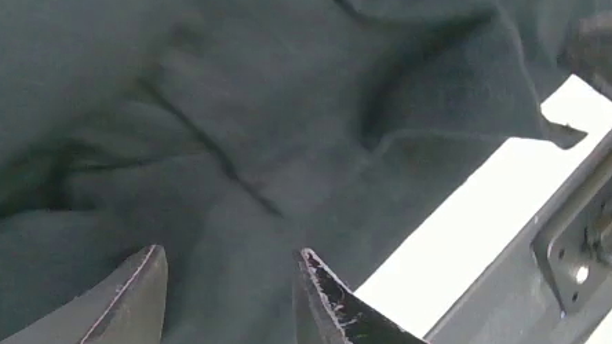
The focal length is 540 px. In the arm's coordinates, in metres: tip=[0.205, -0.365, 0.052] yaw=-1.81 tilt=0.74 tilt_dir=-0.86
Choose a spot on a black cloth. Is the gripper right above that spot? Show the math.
Black cloth: at (235, 50)
Where the gripper would land: (177, 214)
Gap right in the image ≈ 0.019 m
Gap up in the image ≈ 0.054 m
Image right, in the arm's axes = (cos(yaw), sin(yaw)) = (cos(-1.81), sin(-1.81)) = (-0.237, -0.972)
Image up, in the arm's axes = (-sin(yaw), cos(yaw)) = (0.972, -0.237)
Move = gap right * image right + gap up * image up = 0.019 * (-0.237, -0.972) + 0.054 * (0.972, -0.237) = (0.048, -0.031) m
Goal = tip + move = (0.205, -0.365) + (0.048, -0.031) = (0.253, -0.396) m
Length of the move = sqrt(0.048^2 + (-0.031)^2) = 0.057 m
Lined up (within 0.02 m)? 0.057 >= 0.02, so no
